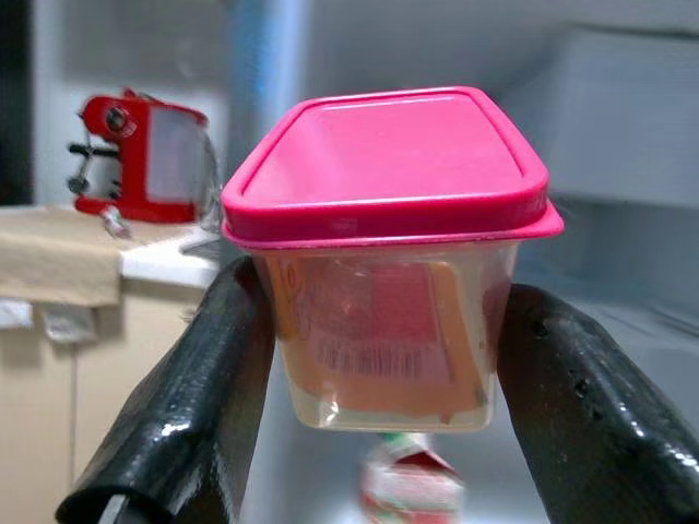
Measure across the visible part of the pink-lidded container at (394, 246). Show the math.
Actual size ≈ 9.6 cm
Endpoints: (381, 92), (410, 430)
Size in the image = √((410 - 381)² + (430 - 92)²) = 339 px
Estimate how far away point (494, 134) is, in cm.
9.9
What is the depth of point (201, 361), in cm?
6.3
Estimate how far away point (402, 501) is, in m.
0.34
